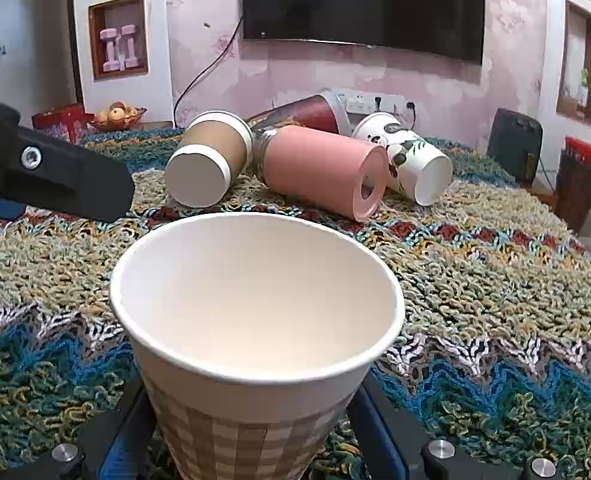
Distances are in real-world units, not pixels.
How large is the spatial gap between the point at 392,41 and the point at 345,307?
64.19 inches

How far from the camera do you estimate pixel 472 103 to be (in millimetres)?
1564

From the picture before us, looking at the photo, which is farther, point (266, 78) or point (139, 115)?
point (266, 78)

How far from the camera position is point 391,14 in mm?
1346

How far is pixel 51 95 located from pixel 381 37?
251.7cm

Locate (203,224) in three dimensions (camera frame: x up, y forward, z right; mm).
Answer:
(5, 112, -28)

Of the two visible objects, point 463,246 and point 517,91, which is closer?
point 463,246

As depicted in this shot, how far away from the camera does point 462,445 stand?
0.428 ft

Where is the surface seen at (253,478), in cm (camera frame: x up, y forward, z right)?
(-6.4, 8.4, -1.0)

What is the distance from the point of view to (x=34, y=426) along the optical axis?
4.76 inches

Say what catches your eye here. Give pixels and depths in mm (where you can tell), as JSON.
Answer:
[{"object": "crocheted blanket", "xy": [518, 288], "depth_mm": 230}, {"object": "checked paper cup", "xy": [250, 367]}]

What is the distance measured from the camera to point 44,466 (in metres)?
0.054

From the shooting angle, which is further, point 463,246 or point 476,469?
point 463,246

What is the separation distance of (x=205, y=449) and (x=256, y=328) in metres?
0.047

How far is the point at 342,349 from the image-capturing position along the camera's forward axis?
0.099 m

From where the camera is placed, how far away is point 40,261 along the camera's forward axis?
234mm

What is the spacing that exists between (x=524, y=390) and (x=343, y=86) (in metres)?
1.614

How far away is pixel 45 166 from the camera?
0.239 ft
